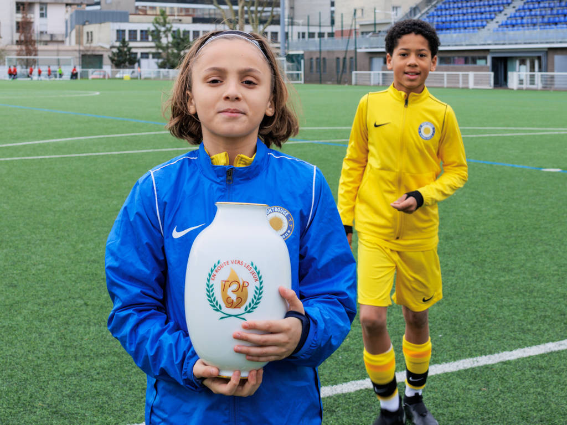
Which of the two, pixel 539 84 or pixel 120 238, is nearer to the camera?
pixel 120 238

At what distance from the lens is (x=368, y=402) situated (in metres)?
3.43

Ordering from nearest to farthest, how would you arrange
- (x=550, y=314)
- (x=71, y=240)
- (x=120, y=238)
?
(x=120, y=238) < (x=550, y=314) < (x=71, y=240)

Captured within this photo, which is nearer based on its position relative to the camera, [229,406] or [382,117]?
[229,406]

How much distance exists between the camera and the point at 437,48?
11.8ft

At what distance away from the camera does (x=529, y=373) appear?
367 cm

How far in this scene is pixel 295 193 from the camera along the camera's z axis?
183cm

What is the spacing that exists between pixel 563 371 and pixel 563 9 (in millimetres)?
41957

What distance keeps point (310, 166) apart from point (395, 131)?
1.60 metres

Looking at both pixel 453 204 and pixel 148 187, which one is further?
pixel 453 204

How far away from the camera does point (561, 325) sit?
435 centimetres

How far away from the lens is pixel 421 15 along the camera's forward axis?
169 feet

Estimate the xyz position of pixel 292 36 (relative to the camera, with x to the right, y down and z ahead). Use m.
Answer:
(0.85, -17.48, 70.50)

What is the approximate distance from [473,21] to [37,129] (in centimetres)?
3706

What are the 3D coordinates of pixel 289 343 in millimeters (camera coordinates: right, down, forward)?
(14, 288, 1560)

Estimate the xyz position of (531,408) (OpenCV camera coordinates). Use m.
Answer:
(1.17, 0.92, 3.33)

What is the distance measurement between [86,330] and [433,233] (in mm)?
2147

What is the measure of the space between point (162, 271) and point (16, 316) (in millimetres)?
2962

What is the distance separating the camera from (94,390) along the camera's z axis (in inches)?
137

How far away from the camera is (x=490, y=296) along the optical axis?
4883 millimetres

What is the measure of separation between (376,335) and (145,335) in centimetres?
181

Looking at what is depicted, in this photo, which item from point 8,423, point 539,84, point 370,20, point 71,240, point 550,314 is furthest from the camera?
point 370,20

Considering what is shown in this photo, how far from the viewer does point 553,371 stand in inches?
146
